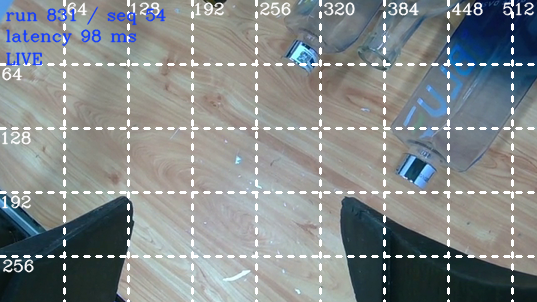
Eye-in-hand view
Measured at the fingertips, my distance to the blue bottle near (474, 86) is 10.3 in.
